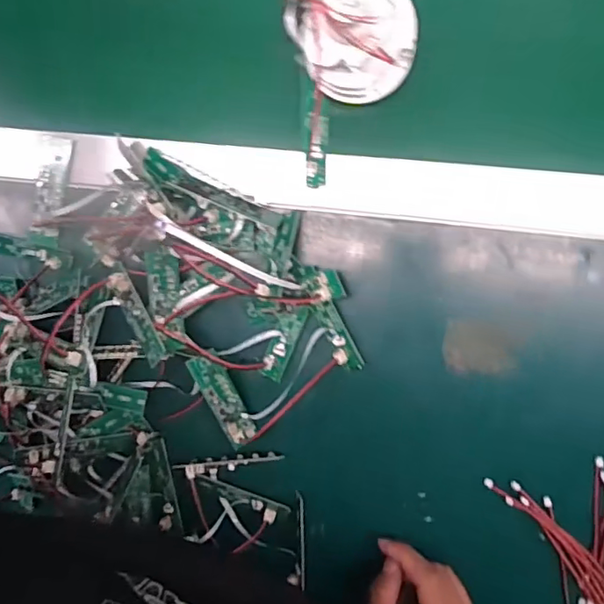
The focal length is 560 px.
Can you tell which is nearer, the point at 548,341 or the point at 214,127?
the point at 548,341

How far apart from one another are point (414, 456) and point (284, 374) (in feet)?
0.38

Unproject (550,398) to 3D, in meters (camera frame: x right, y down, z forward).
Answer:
(0.175, 0.068, 0.393)

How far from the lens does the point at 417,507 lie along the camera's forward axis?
412 mm

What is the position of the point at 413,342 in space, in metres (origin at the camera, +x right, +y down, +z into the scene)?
(0.082, 0.030, 0.410)

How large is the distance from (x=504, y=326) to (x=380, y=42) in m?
0.21

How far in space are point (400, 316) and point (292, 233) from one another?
0.10m

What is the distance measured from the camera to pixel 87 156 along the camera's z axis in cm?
44.7

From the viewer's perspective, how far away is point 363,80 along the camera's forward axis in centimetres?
36.2

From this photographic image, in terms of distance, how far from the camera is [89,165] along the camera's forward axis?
1.475 ft

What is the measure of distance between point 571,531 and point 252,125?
18.01 inches

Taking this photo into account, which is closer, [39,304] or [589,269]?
[589,269]

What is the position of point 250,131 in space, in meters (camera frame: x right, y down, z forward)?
(-0.053, -0.176, 0.579)

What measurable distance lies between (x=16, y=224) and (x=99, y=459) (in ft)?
0.66

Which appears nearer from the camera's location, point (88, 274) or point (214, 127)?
point (88, 274)

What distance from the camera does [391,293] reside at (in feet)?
1.34

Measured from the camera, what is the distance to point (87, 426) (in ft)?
1.41

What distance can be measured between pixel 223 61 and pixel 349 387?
13.30 inches

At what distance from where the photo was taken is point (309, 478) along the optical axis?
16.59 inches

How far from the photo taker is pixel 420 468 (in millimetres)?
413

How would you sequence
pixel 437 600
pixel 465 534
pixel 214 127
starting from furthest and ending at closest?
pixel 214 127, pixel 465 534, pixel 437 600

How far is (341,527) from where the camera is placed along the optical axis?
0.42 metres

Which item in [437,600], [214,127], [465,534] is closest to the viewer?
[437,600]
